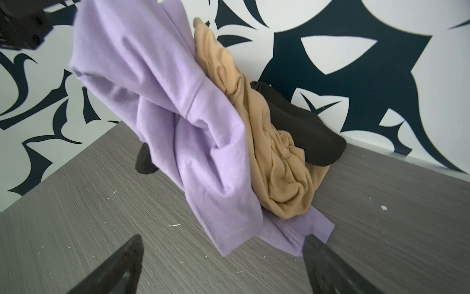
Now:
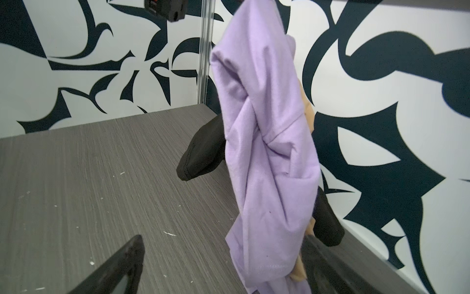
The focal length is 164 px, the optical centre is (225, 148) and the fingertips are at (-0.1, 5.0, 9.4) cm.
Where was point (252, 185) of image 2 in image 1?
[182, 170]
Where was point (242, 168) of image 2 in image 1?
[164, 161]
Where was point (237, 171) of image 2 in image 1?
[161, 166]
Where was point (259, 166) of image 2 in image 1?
[185, 149]
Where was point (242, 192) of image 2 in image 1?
[178, 180]
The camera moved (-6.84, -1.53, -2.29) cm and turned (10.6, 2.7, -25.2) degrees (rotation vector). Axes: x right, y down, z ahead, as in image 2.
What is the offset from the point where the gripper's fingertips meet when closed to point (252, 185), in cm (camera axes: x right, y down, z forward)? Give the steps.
In image 1: (182, 170)
Lens distortion: small
Without the rotation = (182, 170) rotated by (-10.6, -2.7, 25.2) degrees = (160, 178)
Shift in x = 160 − 252 = -92 px
Pixels from centre = 160 − 225 = -65 px
Depth = (focal length × move right − pixels from centre × move ahead) / shift = (164 × (-6.84) − (-65) × (-2.29)) / (-92) = (-1121.76 − 148.85) / (-92) = -1270.61 / (-92) = 13.8 cm
Right of the camera ≈ 2.2 cm
Down from the camera ≈ 2.9 cm
Offset = (right, down, depth) − fingertips = (2.2, 2.9, 13.8) − (-0.1, 5.0, 9.4) = (2.3, -2.1, 4.4) cm
Would closing now pinch that exact spot? no
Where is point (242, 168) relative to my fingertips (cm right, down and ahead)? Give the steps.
In image 1: (164, 161)
Lens distortion: small
Without the rotation = (164, 161) rotated by (-10.6, -2.7, 25.2) degrees = (148, 161)
Shift in x = 148 − 242 = -94 px
Pixels from centre = 148 − 225 = -77 px
Depth = (focal length × move right − pixels from centre × move ahead) / shift = (164 × (-6.84) − (-77) × (-2.29)) / (-94) = (-1121.76 − 176.33) / (-94) = -1298.09 / (-94) = 13.8 cm
Right of the camera = (x − centre x) × depth / focal length = (242 − 225) × 13.8 / 164 = 1.4 cm
Down from the camera = (y − centre y) × depth / focal length = (168 − 148) × 13.8 / 164 = 1.7 cm
Offset = (right, down, depth) − fingertips = (1.4, 1.7, 13.8) − (-0.1, 5.0, 9.4) = (1.5, -3.3, 4.4) cm
Would closing now pinch that exact spot? no
